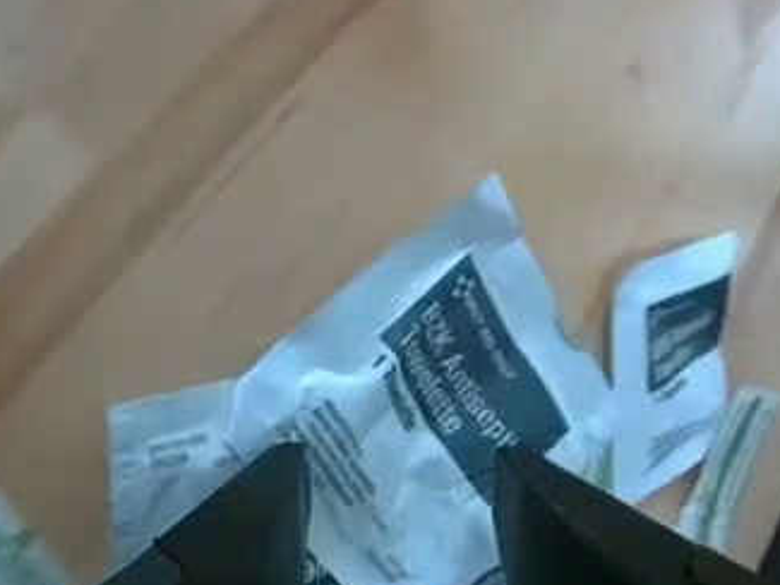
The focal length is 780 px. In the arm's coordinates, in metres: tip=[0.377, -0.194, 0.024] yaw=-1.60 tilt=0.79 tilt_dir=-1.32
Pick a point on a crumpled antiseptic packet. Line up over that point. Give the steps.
Crumpled antiseptic packet: pixel (466, 368)
Going straight down, the gripper lands at: (361, 471)
Offset right in the image ≈ 0.024 m
Offset up in the image ≈ 0.013 m
Image right, in the arm's axes = (cos(yaw), sin(yaw)) = (cos(-1.60), sin(-1.60)) = (-0.029, -1.000)
Image up, in the arm's axes = (-sin(yaw), cos(yaw)) = (1.000, -0.029)
Move = offset right × image right + offset up × image up = 0.024 × (-0.029, -1.000) + 0.013 × (1.000, -0.029) = (0.012, -0.024) m
New position = tip + move = (0.377, -0.194) + (0.012, -0.024) = (0.389, -0.218) m
Length of the move = √(0.012² + (-0.024)²) = 0.027 m
Lined up to begin with (within 0.02 m)? 0.027 ≥ 0.02, so no
